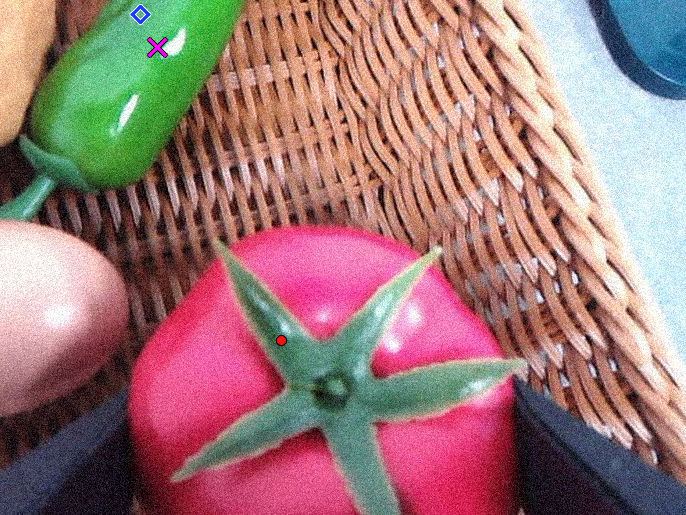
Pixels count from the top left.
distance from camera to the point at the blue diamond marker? It's roughly 6.3 inches from the lens.
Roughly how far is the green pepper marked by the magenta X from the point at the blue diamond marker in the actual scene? About 0.4 inches, straight-line.
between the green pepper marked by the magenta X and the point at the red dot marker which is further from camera The green pepper marked by the magenta X is more distant.
